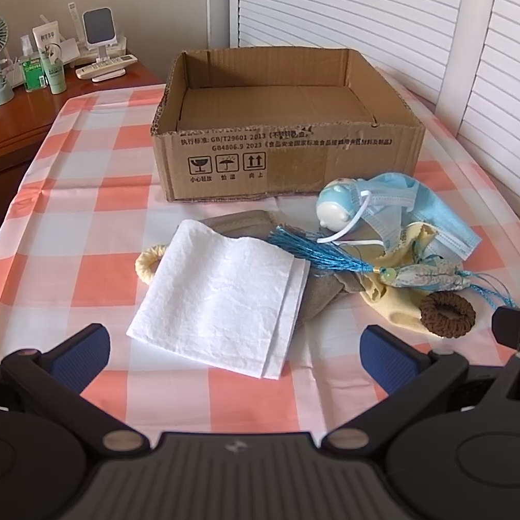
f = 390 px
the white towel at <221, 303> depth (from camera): 0.27 m
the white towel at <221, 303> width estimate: 0.11 m
